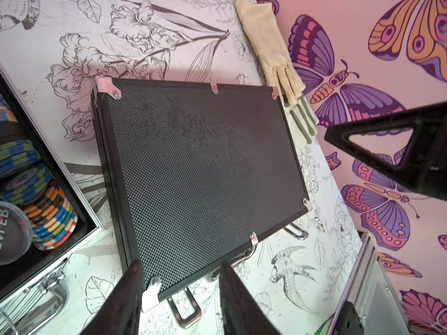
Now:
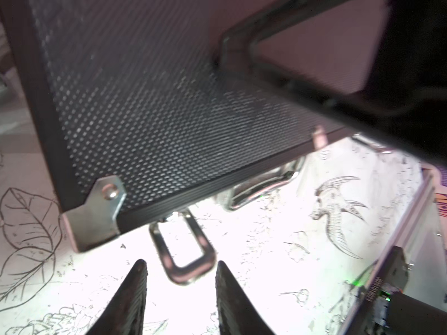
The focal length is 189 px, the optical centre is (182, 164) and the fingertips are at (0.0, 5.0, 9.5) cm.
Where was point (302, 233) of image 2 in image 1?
[265, 294]
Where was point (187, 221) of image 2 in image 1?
[185, 292]
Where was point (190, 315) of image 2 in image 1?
out of view
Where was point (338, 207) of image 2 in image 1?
[291, 271]
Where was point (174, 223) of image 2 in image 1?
[180, 294]
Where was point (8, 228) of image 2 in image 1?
[88, 300]
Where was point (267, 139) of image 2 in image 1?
[229, 241]
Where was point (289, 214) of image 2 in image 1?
[254, 280]
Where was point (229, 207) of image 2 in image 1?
[210, 278]
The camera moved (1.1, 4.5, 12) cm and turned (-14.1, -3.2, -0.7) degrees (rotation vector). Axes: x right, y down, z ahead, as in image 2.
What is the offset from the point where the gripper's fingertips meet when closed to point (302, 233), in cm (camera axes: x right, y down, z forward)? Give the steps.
Same point in image 1: (265, 294)
Lens distortion: small
Corrected for the turn = (265, 294) rotated by (14.1, 3.2, 0.7) degrees = (266, 237)
Disparity in x = 266 - 302 = -36 px
Pixels from centre = 266 - 182 = 84 px
Depth = (focal length · move right - pixels from centre · move ahead) / disparity = (189 · 1.1 - 84 · 12) / (-36) = (207.9 - 1008) / (-36) = -800.1 / (-36) = 22.2 cm
Right of the camera ≈ 14.2 cm
Down from the camera ≈ 7.7 cm
From the fingertips = (right, down, depth) - fingertips = (14.2, 7.7, 22.2) - (0.0, 5.0, 9.5) = (14.2, 2.7, 12.7) cm
Is that point where the fingertips would close? no
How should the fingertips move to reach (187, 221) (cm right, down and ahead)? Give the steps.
Same point in image 1: (185, 292)
Lens distortion: small, but non-square pixels can throw off triangulation
Estimated depth ≈ 10.6 cm
Right of the camera ≈ 0.3 cm
Down from the camera ≈ 3.0 cm
From the fingertips = (right, down, depth) - fingertips = (0.3, 3.0, 10.6) - (0.0, 5.0, 9.5) = (0.3, -2.0, 1.1) cm
Is that point where the fingertips would close? no
